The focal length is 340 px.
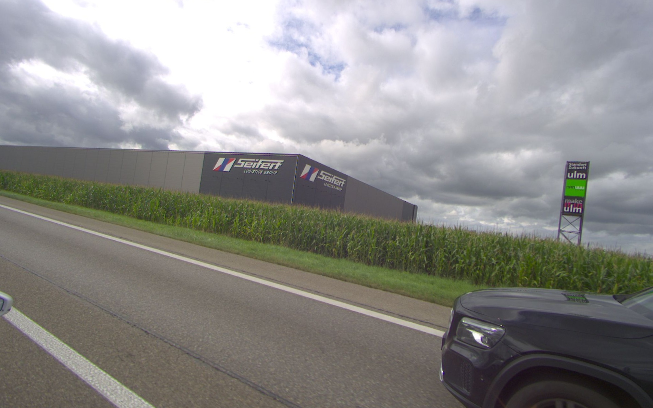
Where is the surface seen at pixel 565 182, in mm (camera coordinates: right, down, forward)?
(52000, -6475, 73573)

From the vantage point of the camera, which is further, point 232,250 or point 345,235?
point 345,235

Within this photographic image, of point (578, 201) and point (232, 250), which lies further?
point (578, 201)

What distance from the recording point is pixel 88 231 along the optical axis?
35.5ft

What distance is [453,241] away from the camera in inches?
482

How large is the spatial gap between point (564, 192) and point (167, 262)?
86.4 m

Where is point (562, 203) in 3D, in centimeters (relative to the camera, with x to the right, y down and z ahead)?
(5133, -212, 7339)

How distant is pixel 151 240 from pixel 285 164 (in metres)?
64.5

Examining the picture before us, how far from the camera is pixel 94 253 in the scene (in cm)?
747

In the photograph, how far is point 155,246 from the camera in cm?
967

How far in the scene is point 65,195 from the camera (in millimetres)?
26371

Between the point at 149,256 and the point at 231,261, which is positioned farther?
the point at 231,261

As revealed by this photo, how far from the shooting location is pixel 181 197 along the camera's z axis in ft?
70.5

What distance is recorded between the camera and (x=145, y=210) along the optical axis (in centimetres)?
2090

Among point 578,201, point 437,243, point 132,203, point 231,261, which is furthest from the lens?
point 578,201

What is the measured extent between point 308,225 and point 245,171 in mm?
68610

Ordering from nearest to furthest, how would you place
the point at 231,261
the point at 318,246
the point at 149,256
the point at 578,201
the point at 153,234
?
1. the point at 149,256
2. the point at 231,261
3. the point at 153,234
4. the point at 318,246
5. the point at 578,201

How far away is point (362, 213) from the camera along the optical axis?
56.8 ft

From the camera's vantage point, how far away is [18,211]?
1372cm

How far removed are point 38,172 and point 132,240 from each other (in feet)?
109

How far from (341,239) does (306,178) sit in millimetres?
62272

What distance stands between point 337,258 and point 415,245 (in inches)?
121

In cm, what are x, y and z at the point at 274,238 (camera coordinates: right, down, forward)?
(-245, 112, 1532)
